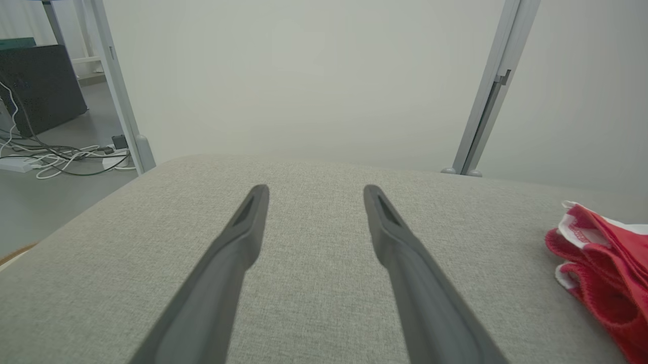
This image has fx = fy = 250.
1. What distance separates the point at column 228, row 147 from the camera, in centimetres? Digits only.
80.3
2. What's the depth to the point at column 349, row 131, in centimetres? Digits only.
70.1
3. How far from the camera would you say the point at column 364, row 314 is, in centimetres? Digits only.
19.3
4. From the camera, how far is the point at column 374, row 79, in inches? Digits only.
24.3
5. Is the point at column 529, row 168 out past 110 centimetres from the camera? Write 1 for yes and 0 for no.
0
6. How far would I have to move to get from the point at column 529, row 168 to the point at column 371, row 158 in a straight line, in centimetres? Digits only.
42.8
